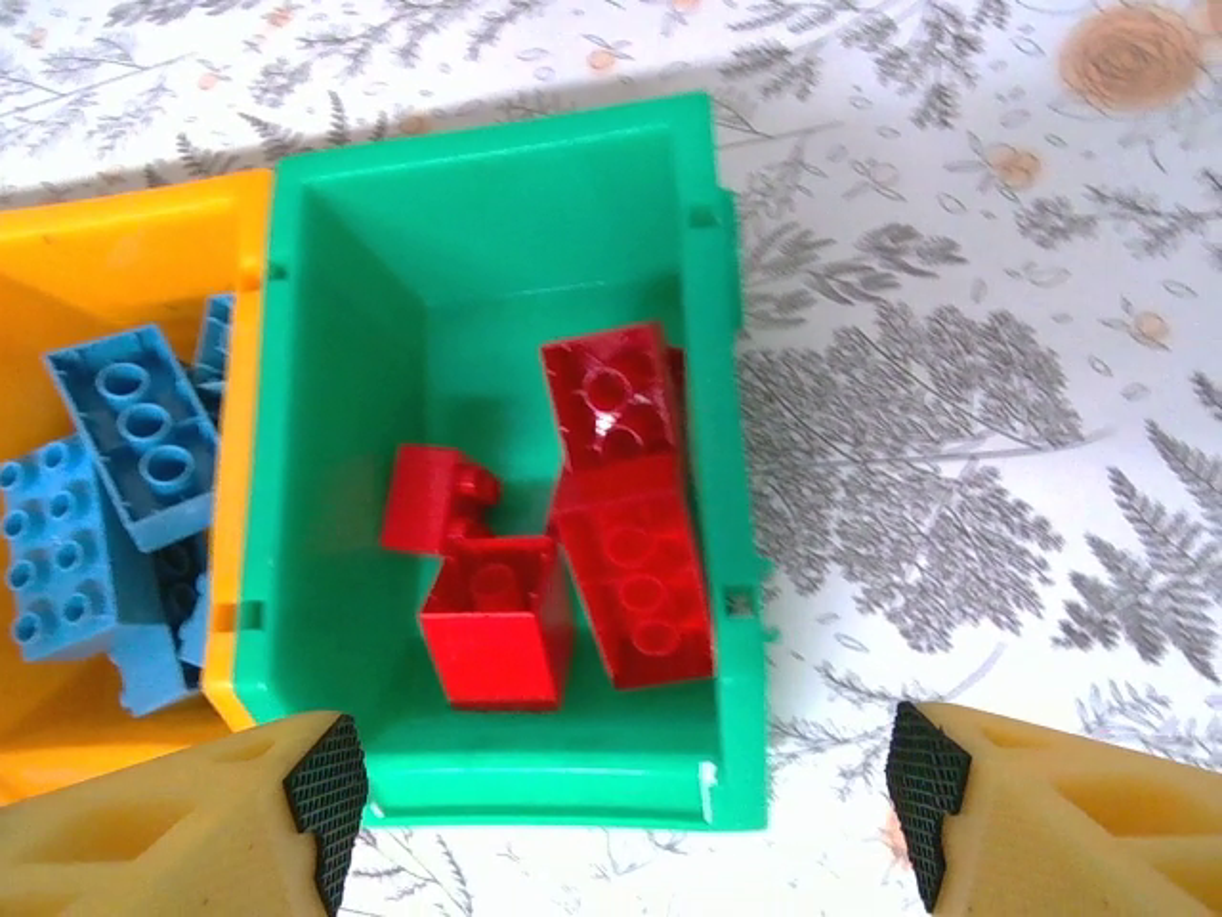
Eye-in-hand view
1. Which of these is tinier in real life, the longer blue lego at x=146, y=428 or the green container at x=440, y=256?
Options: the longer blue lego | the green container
the longer blue lego
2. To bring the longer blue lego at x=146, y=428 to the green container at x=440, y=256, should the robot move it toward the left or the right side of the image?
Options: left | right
right
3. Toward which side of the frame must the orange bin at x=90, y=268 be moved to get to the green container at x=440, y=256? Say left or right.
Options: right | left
right
